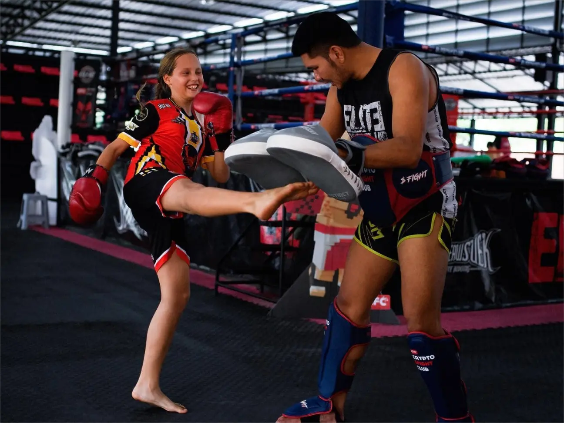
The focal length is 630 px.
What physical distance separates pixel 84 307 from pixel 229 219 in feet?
4.65

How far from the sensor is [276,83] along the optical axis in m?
12.5

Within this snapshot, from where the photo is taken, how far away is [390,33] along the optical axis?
3.58 metres

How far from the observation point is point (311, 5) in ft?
59.2

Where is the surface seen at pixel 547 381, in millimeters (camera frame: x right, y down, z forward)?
(1163, 742, 2764)

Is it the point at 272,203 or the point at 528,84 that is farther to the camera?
the point at 528,84

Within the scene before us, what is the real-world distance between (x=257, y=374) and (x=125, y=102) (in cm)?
685

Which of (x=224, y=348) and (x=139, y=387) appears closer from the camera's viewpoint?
(x=139, y=387)

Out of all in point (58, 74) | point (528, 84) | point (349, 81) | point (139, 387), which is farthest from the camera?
point (528, 84)

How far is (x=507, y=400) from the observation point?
8.09 feet

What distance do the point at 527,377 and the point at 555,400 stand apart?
0.97 feet

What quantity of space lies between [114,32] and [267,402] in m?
13.3

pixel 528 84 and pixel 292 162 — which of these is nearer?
pixel 292 162

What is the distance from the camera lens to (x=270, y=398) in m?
2.36

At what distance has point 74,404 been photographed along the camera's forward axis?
2191 millimetres

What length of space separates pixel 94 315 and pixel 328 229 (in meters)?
1.43

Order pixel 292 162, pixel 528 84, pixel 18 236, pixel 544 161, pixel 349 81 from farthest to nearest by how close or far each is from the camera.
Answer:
pixel 528 84
pixel 18 236
pixel 544 161
pixel 349 81
pixel 292 162

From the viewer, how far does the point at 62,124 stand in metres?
8.45

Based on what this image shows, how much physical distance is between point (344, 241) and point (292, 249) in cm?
56

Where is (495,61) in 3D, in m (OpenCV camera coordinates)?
(1.37, -0.97, 4.06)

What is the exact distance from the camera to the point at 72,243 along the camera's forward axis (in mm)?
6629

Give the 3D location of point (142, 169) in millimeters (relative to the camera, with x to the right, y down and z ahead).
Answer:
(-470, -140, 2127)

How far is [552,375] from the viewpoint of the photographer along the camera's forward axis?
2.86 meters
